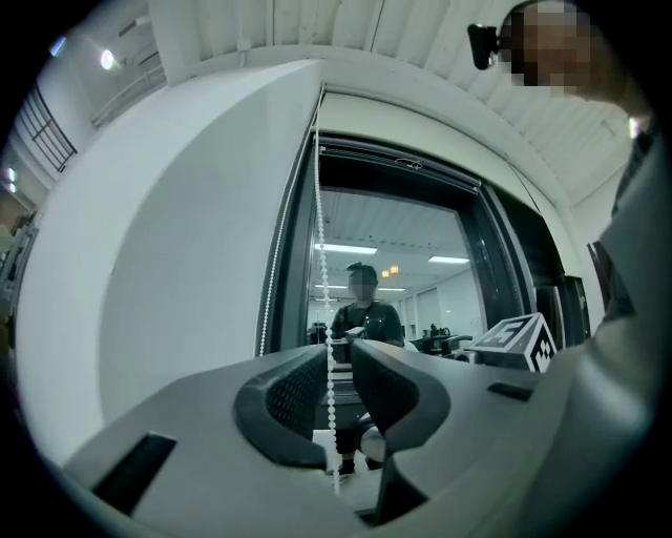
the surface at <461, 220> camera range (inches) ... 27.1
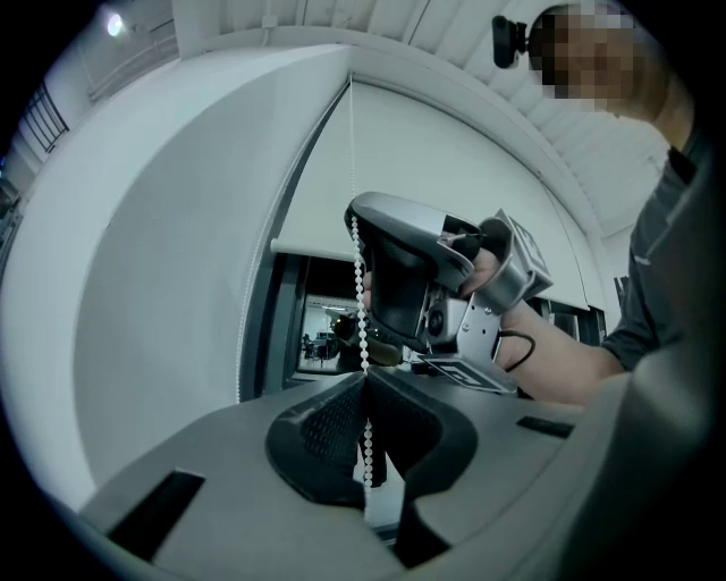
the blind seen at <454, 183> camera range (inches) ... 16.4
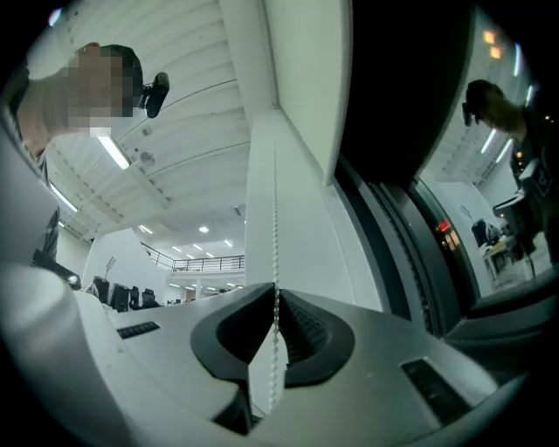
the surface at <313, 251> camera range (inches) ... 9.9
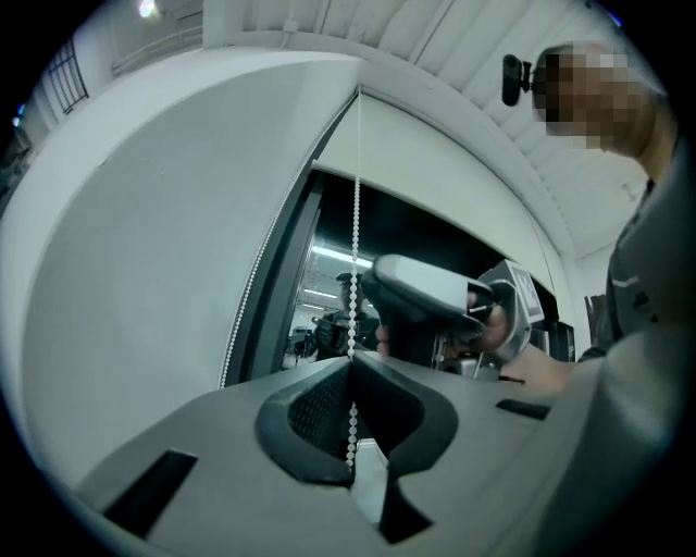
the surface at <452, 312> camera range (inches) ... 4.4
